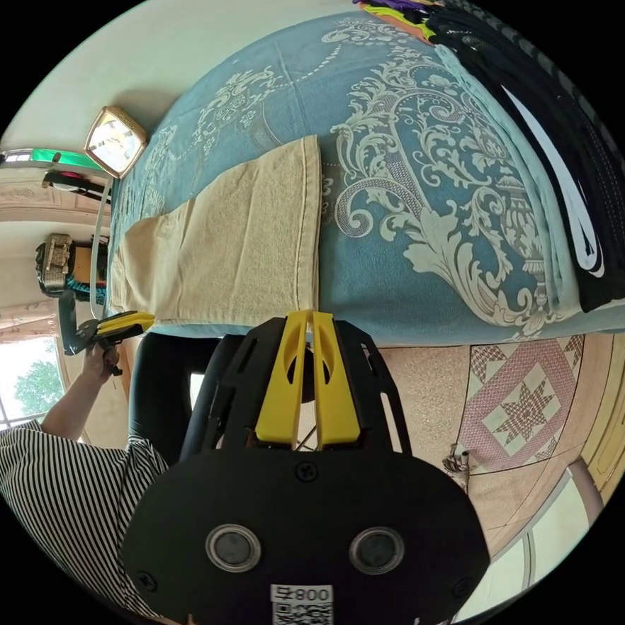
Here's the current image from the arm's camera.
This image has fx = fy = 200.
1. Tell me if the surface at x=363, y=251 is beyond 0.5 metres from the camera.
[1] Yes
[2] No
2
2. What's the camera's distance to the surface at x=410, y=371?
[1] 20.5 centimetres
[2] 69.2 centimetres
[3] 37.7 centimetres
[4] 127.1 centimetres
2
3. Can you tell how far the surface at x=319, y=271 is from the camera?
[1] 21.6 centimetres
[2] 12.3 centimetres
1
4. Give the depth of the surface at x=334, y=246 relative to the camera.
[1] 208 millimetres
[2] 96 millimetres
1
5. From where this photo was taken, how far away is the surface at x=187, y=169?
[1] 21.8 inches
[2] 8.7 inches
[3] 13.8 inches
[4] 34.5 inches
3
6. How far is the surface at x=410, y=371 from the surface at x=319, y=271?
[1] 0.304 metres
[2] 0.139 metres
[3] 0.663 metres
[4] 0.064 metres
3
